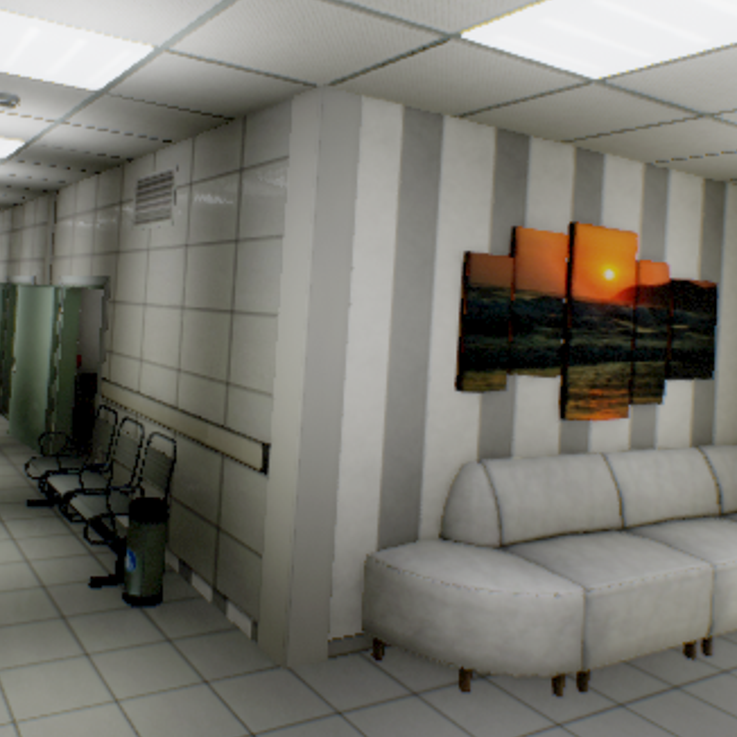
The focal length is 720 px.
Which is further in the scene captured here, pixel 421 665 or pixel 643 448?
pixel 643 448

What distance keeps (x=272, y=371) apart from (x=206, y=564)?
1.57 meters

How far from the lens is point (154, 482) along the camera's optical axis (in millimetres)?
5440

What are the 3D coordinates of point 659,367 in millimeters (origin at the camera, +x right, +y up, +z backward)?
(2147, 63, -6151)

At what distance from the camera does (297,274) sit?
416 cm

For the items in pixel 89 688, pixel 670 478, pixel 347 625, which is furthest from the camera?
pixel 670 478

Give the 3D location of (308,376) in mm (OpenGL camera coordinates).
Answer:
(-368, -29, -4145)

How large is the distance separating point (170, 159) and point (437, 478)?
3.27 m

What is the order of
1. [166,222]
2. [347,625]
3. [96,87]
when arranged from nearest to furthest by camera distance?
[96,87] → [347,625] → [166,222]

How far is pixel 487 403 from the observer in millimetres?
5114

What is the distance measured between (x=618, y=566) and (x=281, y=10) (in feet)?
12.2

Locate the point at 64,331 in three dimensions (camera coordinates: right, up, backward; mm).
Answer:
(-3637, 442, -8114)

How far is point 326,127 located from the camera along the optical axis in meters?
4.04

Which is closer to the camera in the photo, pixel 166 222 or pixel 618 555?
pixel 618 555

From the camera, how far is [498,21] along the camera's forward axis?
10.1ft

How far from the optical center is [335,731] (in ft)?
12.3

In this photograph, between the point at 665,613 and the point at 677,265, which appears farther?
the point at 677,265

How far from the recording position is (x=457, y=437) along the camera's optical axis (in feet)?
16.3

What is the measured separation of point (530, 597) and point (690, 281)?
10.7 feet

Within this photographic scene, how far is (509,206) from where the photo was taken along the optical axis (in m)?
5.07

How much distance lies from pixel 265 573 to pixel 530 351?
7.53 ft

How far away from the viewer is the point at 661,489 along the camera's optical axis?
597 cm

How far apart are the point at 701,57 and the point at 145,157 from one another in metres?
4.40
